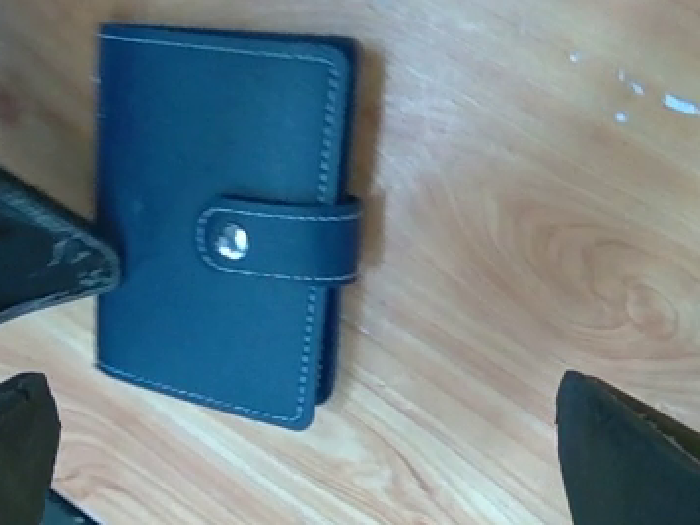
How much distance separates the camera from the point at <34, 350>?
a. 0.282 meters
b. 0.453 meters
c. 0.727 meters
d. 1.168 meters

a. 0.282 meters

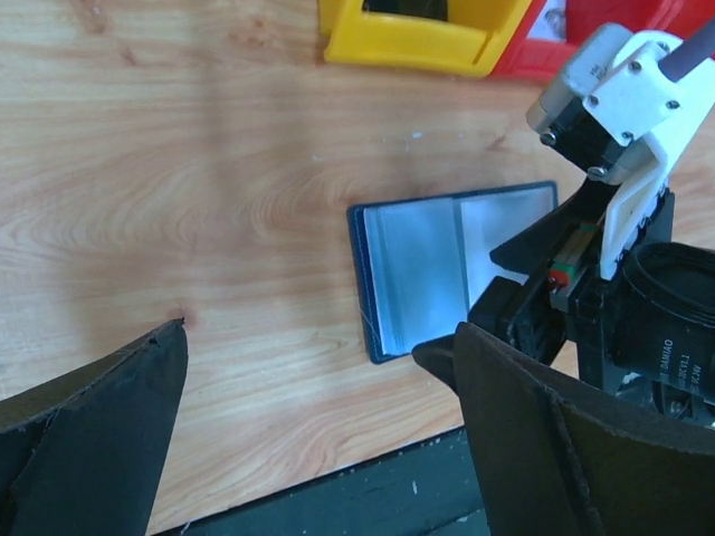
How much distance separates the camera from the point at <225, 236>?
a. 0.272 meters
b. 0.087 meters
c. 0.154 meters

a. 0.272 meters

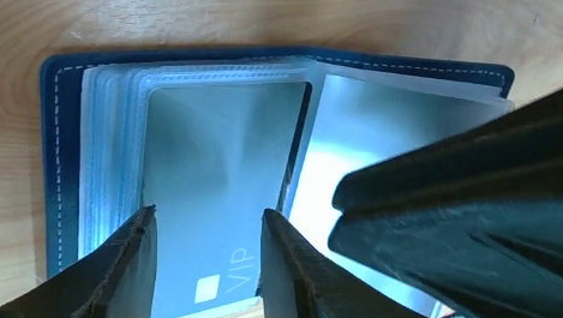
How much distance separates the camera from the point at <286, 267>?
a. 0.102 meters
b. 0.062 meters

a. 0.102 meters

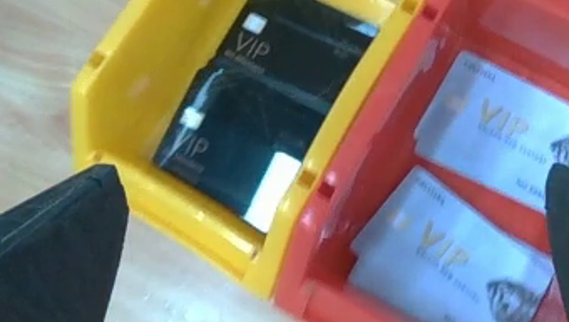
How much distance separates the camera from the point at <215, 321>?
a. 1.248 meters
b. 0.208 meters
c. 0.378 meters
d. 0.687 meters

c. 0.378 meters

